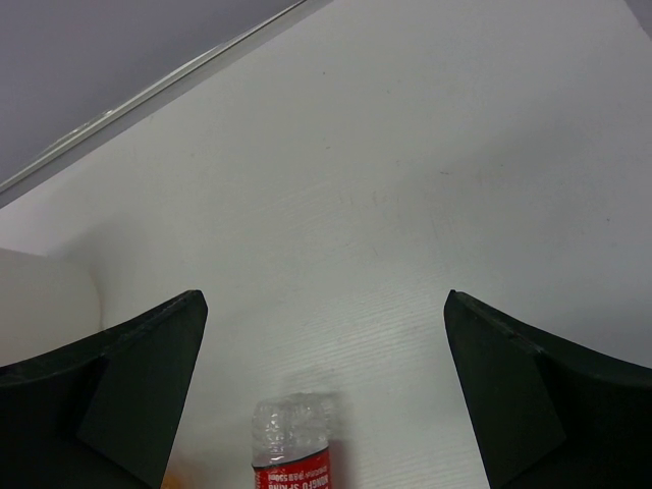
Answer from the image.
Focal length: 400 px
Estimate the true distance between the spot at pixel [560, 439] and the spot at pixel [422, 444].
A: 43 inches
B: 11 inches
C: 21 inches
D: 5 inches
B
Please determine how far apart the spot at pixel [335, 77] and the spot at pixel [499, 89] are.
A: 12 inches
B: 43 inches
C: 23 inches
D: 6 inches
D
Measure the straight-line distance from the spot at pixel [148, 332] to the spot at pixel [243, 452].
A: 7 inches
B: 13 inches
B
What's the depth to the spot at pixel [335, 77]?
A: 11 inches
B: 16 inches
B
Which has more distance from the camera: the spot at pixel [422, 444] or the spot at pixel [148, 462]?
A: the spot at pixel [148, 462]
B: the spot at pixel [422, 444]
B
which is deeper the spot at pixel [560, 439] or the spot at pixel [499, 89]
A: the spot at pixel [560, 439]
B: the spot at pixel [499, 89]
B
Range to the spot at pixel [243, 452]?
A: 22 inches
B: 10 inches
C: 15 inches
C
